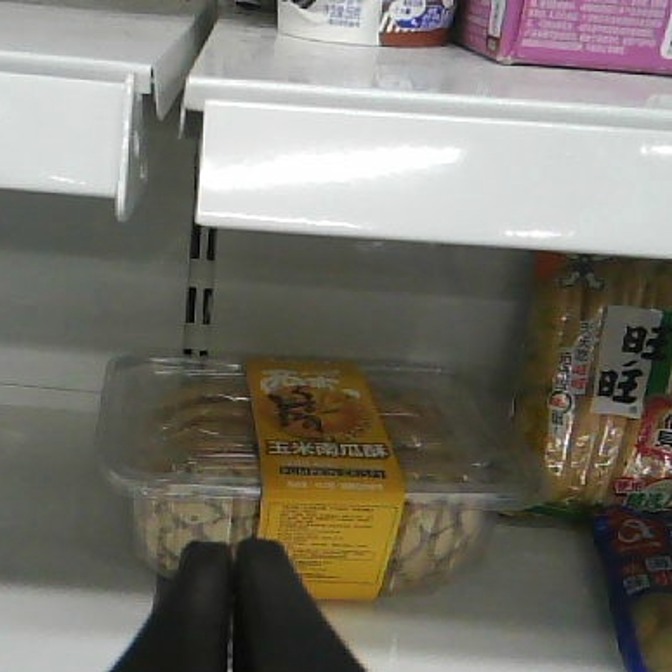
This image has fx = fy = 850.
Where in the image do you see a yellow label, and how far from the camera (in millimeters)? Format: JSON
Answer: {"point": [309, 478], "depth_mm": 438}
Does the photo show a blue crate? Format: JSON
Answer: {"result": false}
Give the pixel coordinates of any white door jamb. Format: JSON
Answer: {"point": null}
